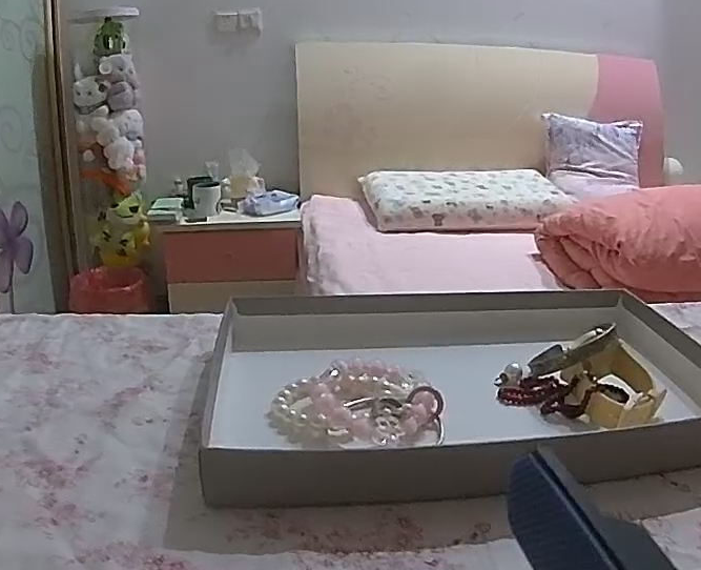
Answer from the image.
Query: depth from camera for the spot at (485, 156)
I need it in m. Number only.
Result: 2.35
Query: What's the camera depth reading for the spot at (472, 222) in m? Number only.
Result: 1.96
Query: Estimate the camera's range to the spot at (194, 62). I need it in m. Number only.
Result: 2.20
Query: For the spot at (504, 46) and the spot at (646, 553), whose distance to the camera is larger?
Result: spot at (504, 46)
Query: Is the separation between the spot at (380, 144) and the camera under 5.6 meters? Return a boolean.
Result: true
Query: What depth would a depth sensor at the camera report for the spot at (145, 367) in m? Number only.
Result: 0.44
